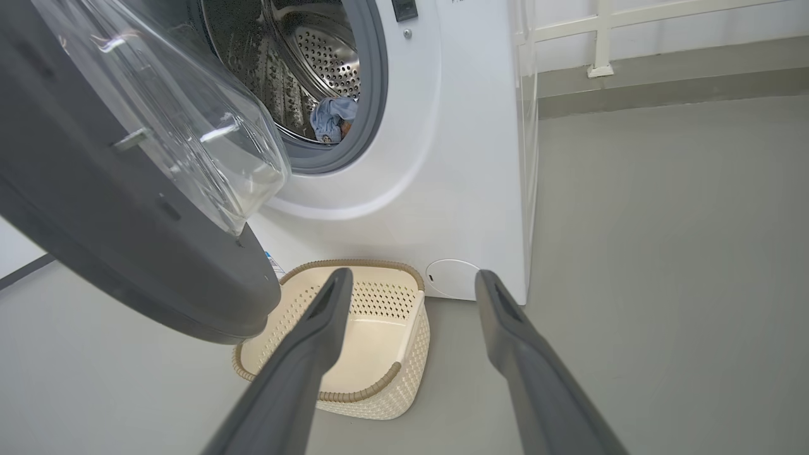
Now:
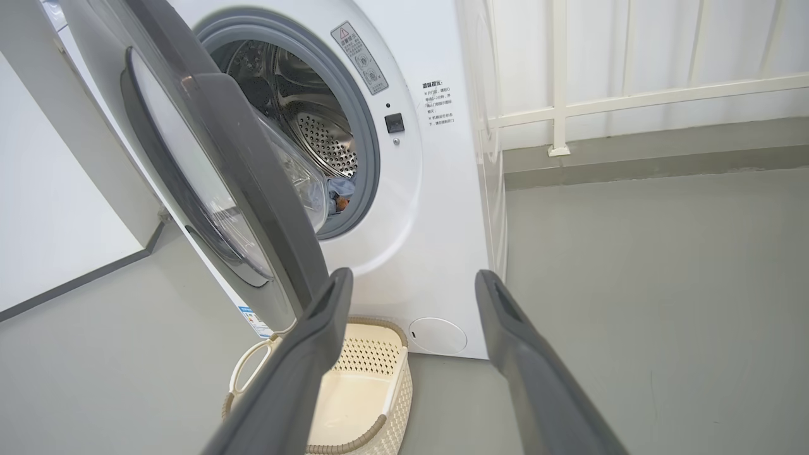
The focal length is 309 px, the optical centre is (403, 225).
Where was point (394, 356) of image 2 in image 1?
[409, 300]
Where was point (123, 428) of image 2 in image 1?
[144, 370]
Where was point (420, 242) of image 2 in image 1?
[438, 171]
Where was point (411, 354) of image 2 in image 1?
[428, 298]
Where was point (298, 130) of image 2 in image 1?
[297, 49]
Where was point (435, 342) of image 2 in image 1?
[455, 285]
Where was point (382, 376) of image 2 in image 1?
[397, 321]
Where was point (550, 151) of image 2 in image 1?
[590, 72]
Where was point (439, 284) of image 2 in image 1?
[460, 221]
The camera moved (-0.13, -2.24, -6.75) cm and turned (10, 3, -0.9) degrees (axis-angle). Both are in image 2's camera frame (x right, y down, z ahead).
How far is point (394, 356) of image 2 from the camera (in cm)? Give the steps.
Same point in image 1: (409, 300)
Lens distortion: small
Corrected for the turn = (409, 300) rotated by (-10, -3, 0.9) degrees = (391, 360)
Parallax in y = 360 - 356 = 4 px, too small to triangulate
Estimated depth ~ 54.1 cm
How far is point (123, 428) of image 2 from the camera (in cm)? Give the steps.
Same point in image 1: (144, 370)
Lens distortion: too large to triangulate
Estimated depth ~ 60.8 cm
